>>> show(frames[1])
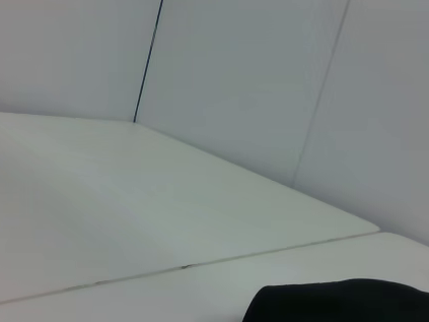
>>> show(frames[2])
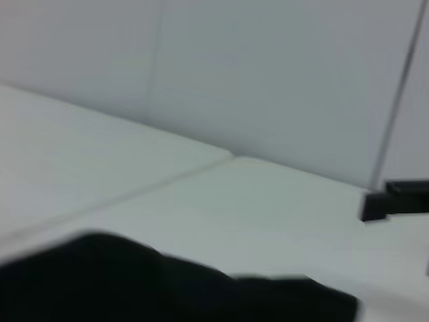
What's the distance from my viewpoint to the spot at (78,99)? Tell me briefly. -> About 100.6 cm from the camera.
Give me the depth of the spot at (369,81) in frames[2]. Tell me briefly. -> Roughly 81.7 cm from the viewpoint.
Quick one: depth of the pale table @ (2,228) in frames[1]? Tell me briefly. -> About 54.9 cm from the camera.
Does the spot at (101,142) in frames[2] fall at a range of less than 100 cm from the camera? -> Yes.
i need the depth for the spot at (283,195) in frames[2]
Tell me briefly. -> It's roughly 74.1 cm from the lens.
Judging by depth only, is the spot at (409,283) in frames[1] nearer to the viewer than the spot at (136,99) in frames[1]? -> Yes.
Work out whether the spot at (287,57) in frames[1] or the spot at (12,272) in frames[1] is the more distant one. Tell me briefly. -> The more distant is the spot at (287,57) in frames[1].
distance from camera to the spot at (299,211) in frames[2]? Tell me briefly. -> Depth: 69.8 cm.
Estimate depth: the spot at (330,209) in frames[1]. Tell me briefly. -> 95.3 cm, roughly.
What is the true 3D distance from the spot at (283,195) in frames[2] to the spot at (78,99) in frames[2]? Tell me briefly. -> Looks like 42.8 cm.
